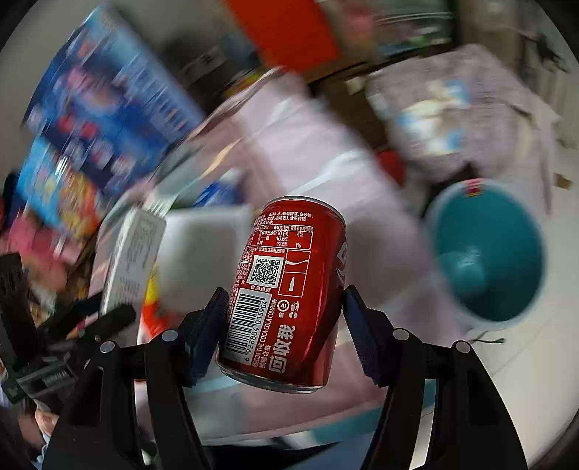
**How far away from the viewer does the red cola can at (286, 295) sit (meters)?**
About 0.094 m.

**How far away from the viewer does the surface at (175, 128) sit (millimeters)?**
About 493 mm.

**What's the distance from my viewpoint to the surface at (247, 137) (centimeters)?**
About 42.2 cm.

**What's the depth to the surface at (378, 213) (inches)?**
About 9.5 in.

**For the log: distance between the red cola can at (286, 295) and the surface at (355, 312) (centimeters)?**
About 3.3 cm.

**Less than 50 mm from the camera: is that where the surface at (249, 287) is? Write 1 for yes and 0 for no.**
0

